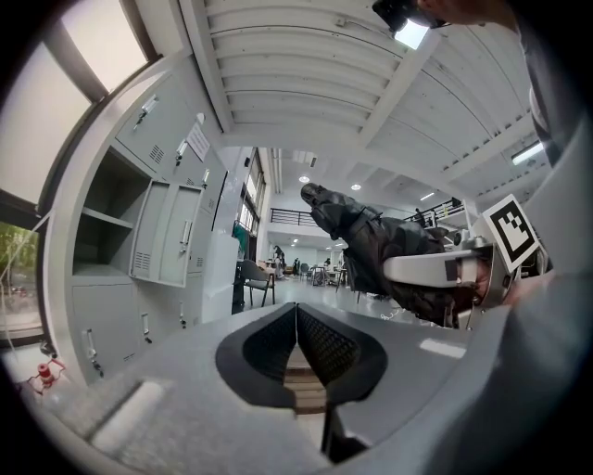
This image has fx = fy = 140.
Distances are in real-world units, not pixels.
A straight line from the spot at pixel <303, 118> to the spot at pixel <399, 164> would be 1.6 meters long.
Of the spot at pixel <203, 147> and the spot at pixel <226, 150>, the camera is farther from the spot at pixel <226, 150>.
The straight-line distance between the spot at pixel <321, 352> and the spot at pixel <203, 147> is 1.1 meters.
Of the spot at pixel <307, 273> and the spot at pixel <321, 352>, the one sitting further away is the spot at pixel <307, 273>.
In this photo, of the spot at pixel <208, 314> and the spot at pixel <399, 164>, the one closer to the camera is the spot at pixel <208, 314>.
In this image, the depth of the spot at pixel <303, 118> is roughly 1.5 meters.
